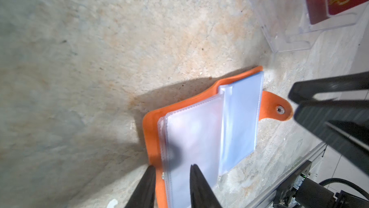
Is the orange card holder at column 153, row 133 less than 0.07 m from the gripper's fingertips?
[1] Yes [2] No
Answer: 1
